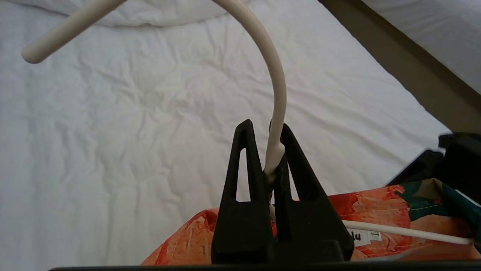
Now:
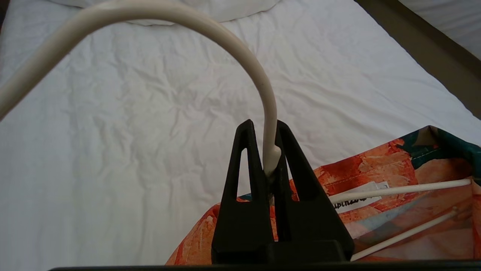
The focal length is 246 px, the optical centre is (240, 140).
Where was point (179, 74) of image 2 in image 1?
[146, 76]
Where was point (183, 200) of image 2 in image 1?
[150, 203]
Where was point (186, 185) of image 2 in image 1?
[153, 188]
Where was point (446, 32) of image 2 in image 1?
[407, 32]
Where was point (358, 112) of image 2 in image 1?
[322, 110]
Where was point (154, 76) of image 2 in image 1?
[119, 79]
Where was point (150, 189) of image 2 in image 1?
[116, 194]
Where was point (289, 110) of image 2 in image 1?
[255, 109]
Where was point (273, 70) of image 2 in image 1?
[240, 70]
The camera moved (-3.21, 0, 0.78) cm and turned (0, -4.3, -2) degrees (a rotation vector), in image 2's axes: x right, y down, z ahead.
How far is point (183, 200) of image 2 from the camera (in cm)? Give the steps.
Match in image 1: (150, 203)
Lens distortion: small
Corrected for the turn = (150, 203) rotated by (0, 4.3, 2) degrees = (168, 199)
Parallax in x = 168 - 183 = -15 px
Pixels from centre = 168 - 240 = -72 px
Depth = (focal length * move right - pixels from centre * move ahead) / parallax = (246 * (-3.21) - (-72) * 0.78) / (-15) = (-789.66 - (-56.16)) / (-15) = -733.5 / (-15) = 48.9 cm
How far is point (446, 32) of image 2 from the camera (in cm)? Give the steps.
Match in image 1: (407, 32)
Lens distortion: small
Corrected for the turn = (407, 32) rotated by (0, 4.3, 2) degrees = (439, 32)
Parallax in x = 439 - 446 = -7 px, too small to triangulate
Depth by eye: about 117.1 cm
